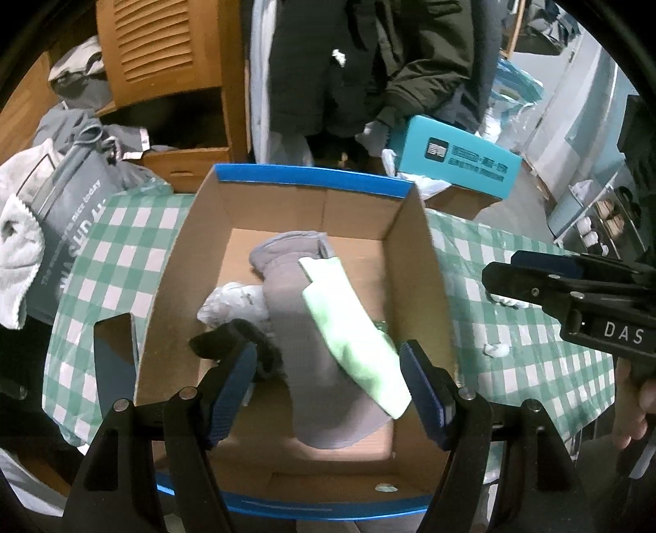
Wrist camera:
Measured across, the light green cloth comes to 4 cm.
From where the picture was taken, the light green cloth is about 21 cm away.
